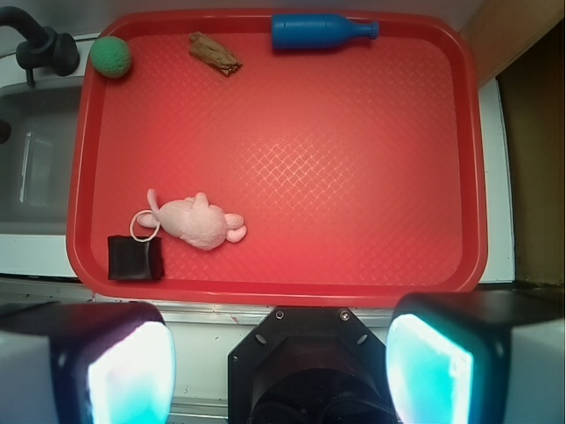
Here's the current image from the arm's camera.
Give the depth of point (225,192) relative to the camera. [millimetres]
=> ~302 mm
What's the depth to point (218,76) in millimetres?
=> ~313 mm
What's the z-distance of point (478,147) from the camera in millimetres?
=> ~283 mm
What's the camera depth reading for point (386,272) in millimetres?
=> ~290 mm
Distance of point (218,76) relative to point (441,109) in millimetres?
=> ~243 mm
